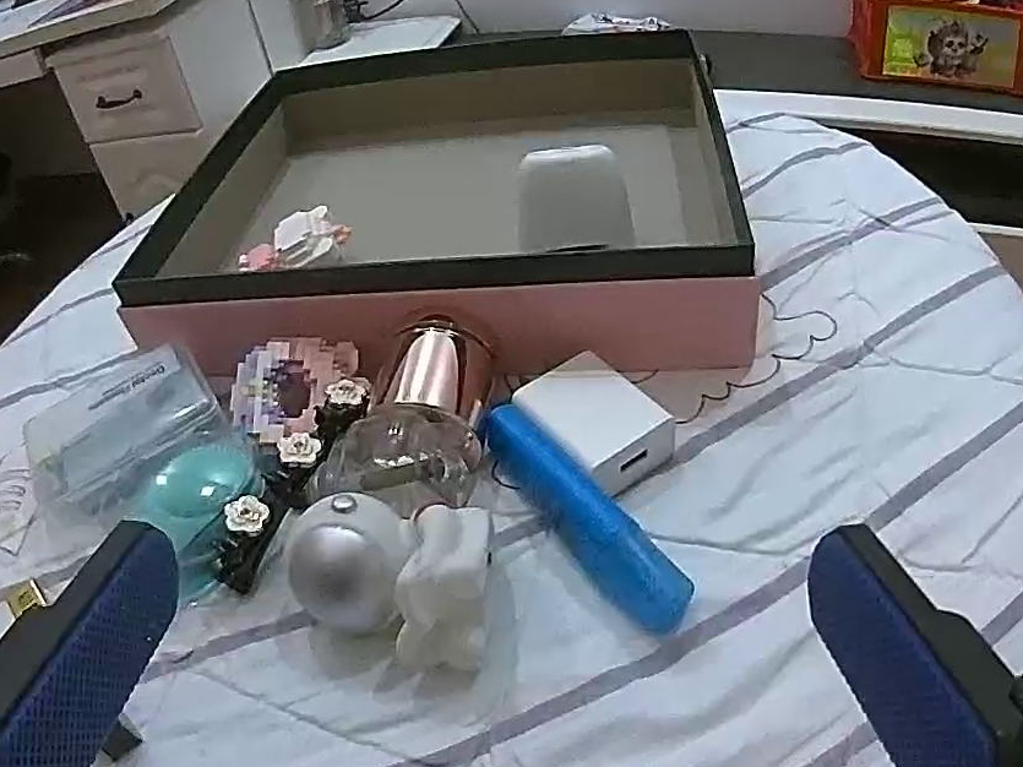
In the camera view, does sliding the silver ball toward the blue tube mean moving it left or right?
right
Would a hand coming straight in from the right edge of the frame pass the silver ball's horizontal position before reaching the blue tube's?
no
To move the view from the rose-gold bottle at 435,368 over to the white charger, should the frame pan right or left?
right
When handing tools across in bottom-to-top image order, which of the blue tube or the rose-gold bottle at 435,368 passes over last?
the rose-gold bottle
